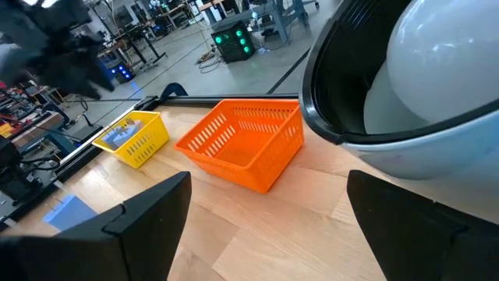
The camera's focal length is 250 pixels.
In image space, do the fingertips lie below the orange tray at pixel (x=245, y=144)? Yes.
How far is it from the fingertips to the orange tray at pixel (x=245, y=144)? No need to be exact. The orange tray at pixel (x=245, y=144) is 10in away.
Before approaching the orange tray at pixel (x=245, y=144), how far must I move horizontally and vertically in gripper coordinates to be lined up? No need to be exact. The in-plane displacement from the gripper axis to the orange tray at pixel (x=245, y=144) amounts to 1in to the left and 3in down.
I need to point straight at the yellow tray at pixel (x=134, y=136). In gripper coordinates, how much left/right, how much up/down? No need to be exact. The alignment correction needed for the yellow tray at pixel (x=134, y=136) in the tool frame is 8in to the left and 4in down.
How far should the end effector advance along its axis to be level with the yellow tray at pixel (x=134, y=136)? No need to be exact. 13in or so.
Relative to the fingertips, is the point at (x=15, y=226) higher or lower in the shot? The point at (x=15, y=226) is lower in the shot.
